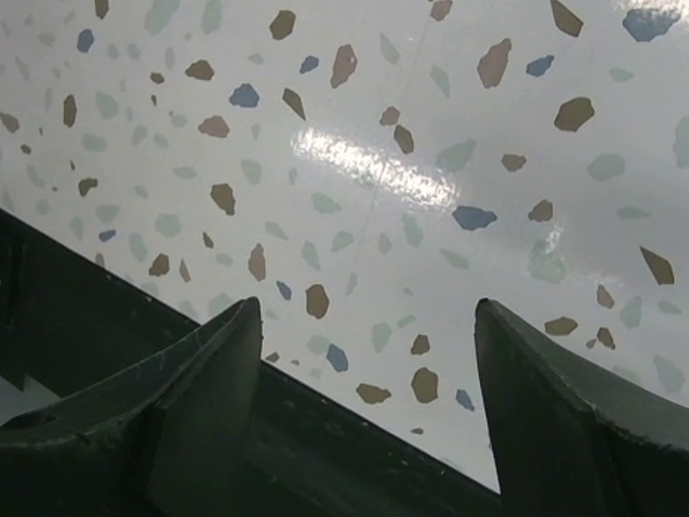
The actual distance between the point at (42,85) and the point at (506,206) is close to 30.3 cm.
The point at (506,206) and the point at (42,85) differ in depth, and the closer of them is the point at (506,206).
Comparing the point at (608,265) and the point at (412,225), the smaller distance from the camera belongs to the point at (608,265).
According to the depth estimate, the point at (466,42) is 24.3 cm from the camera.
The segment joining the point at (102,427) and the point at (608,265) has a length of 21.6 cm.
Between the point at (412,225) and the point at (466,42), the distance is 8.5 cm.
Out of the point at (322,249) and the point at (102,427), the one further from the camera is the point at (322,249).
